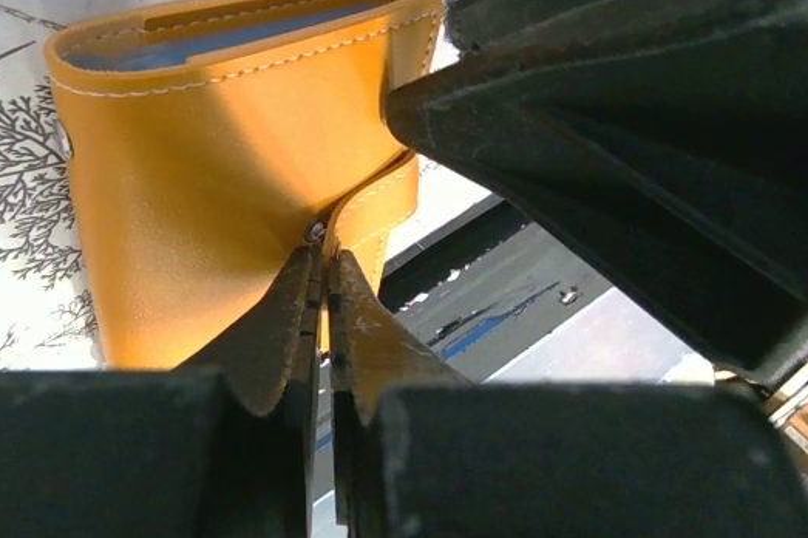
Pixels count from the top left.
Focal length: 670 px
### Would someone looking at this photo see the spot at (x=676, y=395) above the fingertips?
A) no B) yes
A)

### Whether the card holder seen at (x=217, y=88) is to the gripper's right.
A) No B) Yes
A)

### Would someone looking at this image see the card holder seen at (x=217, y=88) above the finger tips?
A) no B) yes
B)

